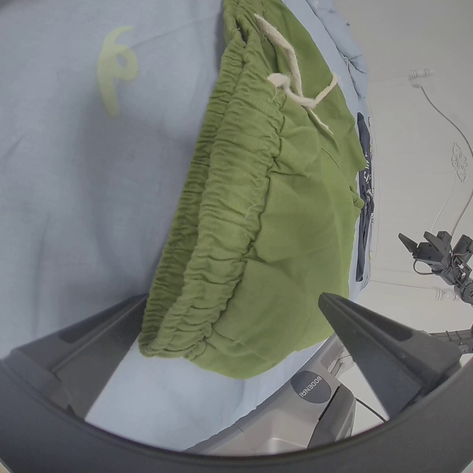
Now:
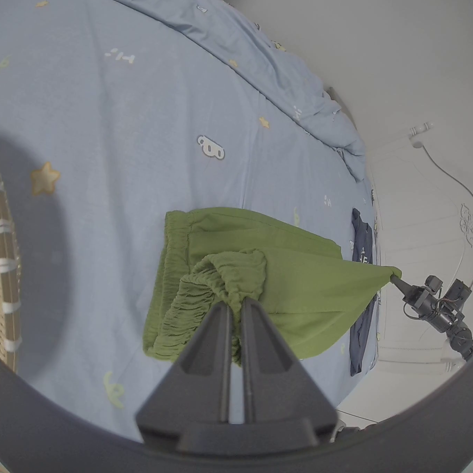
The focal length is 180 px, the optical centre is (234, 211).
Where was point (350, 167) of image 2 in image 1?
[354, 80]
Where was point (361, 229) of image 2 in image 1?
[365, 134]
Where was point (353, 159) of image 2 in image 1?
[357, 74]
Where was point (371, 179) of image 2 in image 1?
[368, 109]
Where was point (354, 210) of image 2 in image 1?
[359, 113]
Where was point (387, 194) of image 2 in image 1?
[383, 123]
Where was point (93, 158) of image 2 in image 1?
out of view
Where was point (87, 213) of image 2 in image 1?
out of view
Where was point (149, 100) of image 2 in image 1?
out of view
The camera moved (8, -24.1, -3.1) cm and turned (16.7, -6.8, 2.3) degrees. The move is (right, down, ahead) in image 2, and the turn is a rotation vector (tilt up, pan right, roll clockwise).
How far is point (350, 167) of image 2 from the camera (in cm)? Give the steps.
In image 1: (354, 80)
Lens distortion: too large to triangulate
Estimated depth ≈ 75.5 cm
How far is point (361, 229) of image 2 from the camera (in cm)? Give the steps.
In image 1: (365, 134)
Lens distortion: too large to triangulate
Estimated depth ≈ 62.2 cm
